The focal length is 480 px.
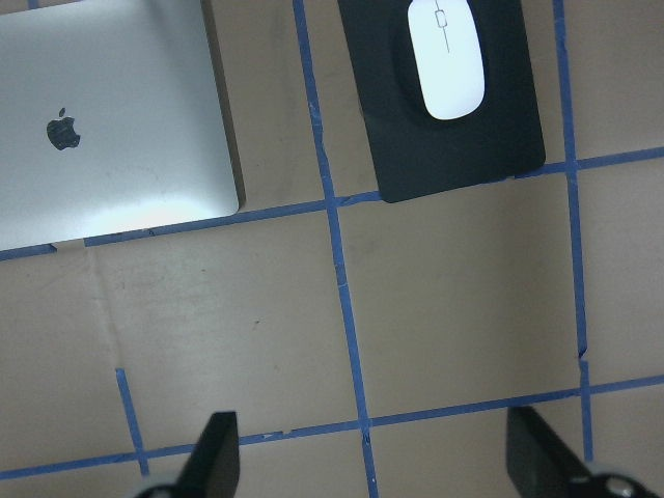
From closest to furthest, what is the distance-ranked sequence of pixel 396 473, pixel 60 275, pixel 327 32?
pixel 327 32 → pixel 60 275 → pixel 396 473

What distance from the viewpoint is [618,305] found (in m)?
0.498

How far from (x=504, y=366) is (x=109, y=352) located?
416mm

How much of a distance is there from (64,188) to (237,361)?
0.242 meters

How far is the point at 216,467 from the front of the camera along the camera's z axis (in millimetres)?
121

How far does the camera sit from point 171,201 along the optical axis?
1.540 feet

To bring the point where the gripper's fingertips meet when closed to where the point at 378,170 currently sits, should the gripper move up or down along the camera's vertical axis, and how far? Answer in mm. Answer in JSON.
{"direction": "up", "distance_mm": 134}

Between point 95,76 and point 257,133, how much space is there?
6.21 inches

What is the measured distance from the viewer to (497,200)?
0.477 m

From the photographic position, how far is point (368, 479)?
20.98 inches

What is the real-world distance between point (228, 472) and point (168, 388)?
0.415 m

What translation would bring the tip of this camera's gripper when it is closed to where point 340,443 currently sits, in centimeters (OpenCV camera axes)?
(-0.5, 15.4, 36.5)

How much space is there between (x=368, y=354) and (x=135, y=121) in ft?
1.068

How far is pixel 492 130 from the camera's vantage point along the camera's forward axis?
46.3 cm

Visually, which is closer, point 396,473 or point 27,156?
point 27,156

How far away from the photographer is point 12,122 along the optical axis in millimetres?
456

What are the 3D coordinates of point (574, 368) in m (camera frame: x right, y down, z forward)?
(0.254, 0.127, 0.510)

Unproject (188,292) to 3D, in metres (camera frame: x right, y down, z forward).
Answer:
(-0.149, 0.044, 0.493)

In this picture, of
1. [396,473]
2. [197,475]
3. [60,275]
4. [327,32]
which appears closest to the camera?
[197,475]

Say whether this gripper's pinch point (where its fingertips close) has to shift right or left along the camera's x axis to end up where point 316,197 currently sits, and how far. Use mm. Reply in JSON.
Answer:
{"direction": "left", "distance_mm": 29}

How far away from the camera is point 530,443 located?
0.128 m

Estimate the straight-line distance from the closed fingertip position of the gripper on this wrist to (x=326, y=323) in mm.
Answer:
340

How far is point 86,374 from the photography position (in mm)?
510

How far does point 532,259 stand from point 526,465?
1.276 feet

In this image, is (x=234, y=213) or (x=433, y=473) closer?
(x=234, y=213)

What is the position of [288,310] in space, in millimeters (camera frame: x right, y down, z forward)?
(-47, 64, 497)
